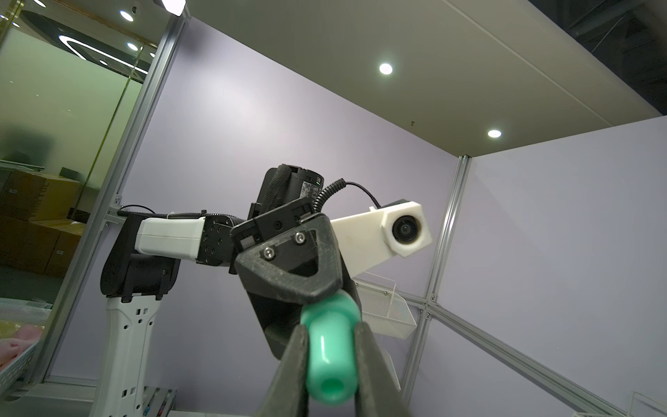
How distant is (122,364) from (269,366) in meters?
0.442

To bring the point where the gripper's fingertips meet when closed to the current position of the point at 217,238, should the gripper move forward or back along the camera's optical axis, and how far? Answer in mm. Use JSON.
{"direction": "forward", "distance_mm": 186}

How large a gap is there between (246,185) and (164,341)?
17.72 inches

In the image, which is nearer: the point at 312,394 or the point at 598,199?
the point at 312,394

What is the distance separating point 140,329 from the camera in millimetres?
379

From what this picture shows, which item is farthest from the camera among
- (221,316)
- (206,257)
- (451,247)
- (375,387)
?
(451,247)

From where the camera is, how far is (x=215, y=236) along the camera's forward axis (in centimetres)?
28.2

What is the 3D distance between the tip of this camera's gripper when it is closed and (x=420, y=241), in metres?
0.118

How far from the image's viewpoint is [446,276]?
32.83 inches

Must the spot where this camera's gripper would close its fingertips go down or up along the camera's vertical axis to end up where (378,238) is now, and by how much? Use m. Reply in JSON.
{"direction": "up", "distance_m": 0.024}

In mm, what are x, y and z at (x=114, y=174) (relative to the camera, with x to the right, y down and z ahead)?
(-530, -66, 574)

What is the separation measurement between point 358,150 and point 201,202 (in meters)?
0.503

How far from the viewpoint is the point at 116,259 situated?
38.0 cm

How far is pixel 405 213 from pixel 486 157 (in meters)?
0.826

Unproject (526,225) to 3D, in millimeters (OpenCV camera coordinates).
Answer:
(541, 56, 641)

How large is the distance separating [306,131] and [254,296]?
642 mm

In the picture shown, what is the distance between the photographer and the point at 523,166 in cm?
69.5

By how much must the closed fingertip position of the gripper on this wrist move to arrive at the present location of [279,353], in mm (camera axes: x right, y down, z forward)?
(-30, 31, 42)

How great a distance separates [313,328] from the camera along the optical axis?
0.287 feet

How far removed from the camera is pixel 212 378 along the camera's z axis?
2.175 ft

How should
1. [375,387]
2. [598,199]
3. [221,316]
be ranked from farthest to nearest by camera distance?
[221,316], [598,199], [375,387]

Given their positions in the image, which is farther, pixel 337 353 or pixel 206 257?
pixel 206 257

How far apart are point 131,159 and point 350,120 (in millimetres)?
622

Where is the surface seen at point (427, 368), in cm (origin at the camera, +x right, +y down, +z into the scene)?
(33.5, 52.4, 79.6)

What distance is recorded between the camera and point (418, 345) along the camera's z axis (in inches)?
32.96

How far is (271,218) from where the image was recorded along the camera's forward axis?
0.177 metres

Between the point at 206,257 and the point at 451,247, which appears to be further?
the point at 451,247
